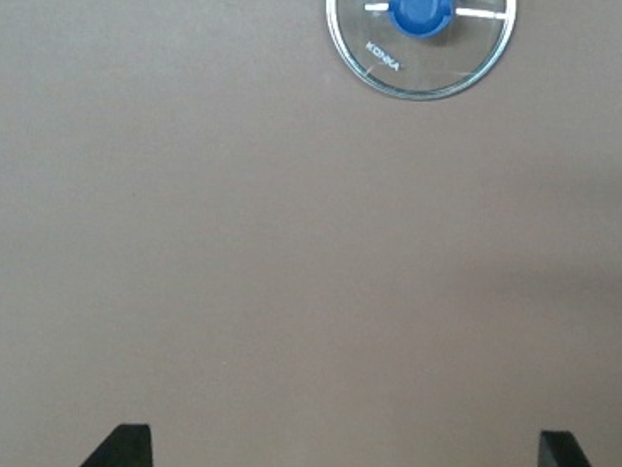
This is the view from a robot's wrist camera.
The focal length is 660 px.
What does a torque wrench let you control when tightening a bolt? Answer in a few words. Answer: how tightly it is turned
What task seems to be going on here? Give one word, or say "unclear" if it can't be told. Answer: unclear
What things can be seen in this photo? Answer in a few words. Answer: glass lid, beige surface, two dark gripper fingertips
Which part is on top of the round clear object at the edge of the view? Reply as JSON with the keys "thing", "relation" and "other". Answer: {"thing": "blue knob", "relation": "on", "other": "glass lid"}
Looking at this photo, what's the depth of the surface at (570,417)? Answer: 65.8 cm.
